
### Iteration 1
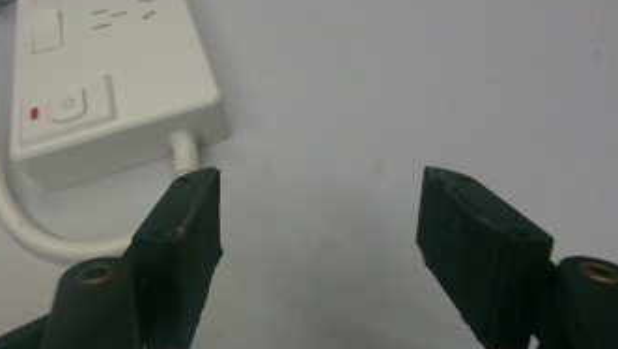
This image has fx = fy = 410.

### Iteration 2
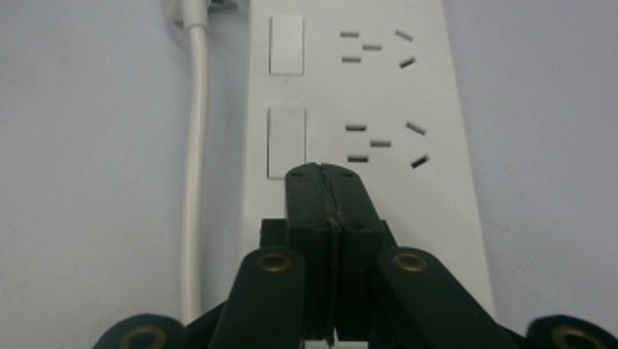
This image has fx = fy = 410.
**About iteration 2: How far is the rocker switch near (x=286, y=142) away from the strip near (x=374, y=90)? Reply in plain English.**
That's roughly 4.2 cm.

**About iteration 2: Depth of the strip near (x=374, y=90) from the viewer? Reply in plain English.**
I'd estimate 16.3 cm.

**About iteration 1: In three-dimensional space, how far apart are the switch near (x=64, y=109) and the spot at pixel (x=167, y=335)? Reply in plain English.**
Just about 13.7 cm.

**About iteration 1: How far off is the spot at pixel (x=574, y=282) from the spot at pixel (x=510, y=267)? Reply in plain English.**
The distance is about 0.9 cm.

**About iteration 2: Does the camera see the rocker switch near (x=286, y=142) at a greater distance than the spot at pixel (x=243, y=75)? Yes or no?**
no

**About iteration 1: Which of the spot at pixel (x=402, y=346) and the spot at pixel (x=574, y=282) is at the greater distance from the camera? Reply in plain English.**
Looks like the spot at pixel (x=402, y=346).

